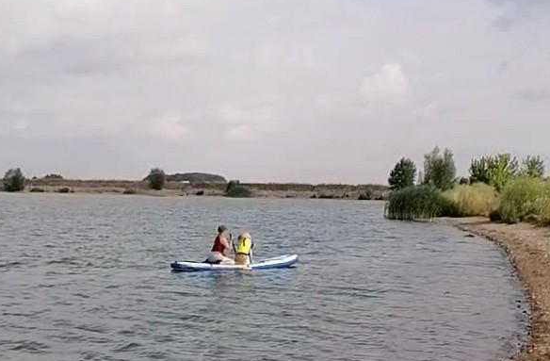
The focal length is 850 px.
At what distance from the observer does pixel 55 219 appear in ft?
228

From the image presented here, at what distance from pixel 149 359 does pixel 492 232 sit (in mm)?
37381

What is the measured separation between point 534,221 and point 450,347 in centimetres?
3663

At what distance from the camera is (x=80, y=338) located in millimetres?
16686

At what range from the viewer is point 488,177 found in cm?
7437

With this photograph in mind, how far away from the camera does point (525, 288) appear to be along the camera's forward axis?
76.8 ft

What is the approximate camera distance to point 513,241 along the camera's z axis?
4049 cm

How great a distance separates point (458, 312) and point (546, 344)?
17.8ft

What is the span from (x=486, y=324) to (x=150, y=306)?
8.24 meters

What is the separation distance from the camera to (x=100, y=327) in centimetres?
1806

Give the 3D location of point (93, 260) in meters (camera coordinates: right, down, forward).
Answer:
(-7.17, 3.16, 33.81)

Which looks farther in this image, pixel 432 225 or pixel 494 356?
pixel 432 225

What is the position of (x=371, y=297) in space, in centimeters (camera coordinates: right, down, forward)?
(260, 314, 2291)

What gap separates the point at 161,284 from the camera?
25917 millimetres

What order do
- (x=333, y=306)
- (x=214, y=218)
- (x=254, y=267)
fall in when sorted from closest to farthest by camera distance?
(x=333, y=306), (x=254, y=267), (x=214, y=218)

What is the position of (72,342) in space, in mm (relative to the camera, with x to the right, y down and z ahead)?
(-3862, 3083, 16296)

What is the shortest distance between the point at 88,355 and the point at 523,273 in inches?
653

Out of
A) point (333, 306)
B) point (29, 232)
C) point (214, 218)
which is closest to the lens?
point (333, 306)

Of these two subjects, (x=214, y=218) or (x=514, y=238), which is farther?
(x=214, y=218)

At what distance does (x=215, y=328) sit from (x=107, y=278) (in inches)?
408

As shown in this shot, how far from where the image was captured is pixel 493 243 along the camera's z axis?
4182 cm

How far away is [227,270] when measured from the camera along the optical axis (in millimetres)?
28234

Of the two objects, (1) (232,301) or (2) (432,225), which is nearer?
(1) (232,301)
